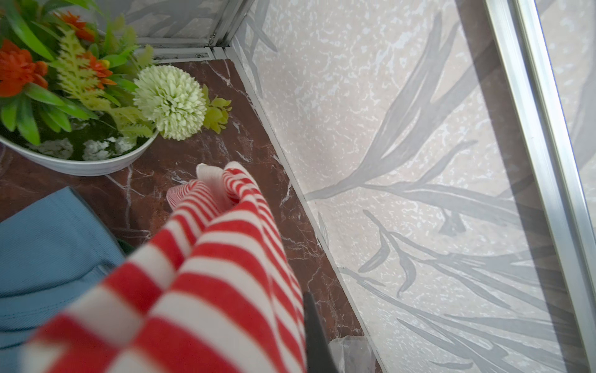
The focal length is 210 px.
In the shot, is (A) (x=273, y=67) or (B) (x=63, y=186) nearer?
(B) (x=63, y=186)

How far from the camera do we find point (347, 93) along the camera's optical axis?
0.362 meters

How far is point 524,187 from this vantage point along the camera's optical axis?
0.889ft

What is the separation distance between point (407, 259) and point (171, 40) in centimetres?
62.0

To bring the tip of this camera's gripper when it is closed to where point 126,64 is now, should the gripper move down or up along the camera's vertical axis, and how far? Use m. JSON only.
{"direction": "up", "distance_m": 0.151}

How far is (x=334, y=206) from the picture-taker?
19.07 inches

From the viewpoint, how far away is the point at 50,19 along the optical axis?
14.4cm

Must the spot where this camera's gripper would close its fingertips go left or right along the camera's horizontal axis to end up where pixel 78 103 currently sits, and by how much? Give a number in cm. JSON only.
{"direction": "left", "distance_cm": 16.4}

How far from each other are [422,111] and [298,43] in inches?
9.46

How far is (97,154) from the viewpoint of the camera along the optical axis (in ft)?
0.686

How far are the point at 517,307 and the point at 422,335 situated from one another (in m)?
0.212

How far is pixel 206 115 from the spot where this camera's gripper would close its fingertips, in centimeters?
24.0

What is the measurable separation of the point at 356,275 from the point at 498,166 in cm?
36.8

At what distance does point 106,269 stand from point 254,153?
0.924 ft

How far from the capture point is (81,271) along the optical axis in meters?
0.223

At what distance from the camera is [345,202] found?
46.1 cm

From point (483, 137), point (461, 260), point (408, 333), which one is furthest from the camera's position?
point (408, 333)

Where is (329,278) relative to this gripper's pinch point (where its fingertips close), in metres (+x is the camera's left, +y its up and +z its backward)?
(-0.078, -0.159, -0.409)

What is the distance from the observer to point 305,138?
45.8 centimetres

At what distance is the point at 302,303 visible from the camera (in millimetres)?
84

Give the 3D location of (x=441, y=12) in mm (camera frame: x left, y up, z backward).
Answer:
(-175, 196, -252)

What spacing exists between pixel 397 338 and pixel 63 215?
68.0 cm

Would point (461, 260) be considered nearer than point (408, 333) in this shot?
Yes

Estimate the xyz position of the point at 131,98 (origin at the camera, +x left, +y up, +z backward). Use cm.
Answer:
(14.9, 7.4, -18.8)

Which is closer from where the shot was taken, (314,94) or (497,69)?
(497,69)

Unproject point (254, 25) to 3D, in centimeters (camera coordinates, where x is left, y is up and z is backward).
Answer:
(8.6, 29.9, -41.9)

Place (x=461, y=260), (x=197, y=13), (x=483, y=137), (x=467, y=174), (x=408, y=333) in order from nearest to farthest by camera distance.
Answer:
1. (x=483, y=137)
2. (x=467, y=174)
3. (x=461, y=260)
4. (x=197, y=13)
5. (x=408, y=333)
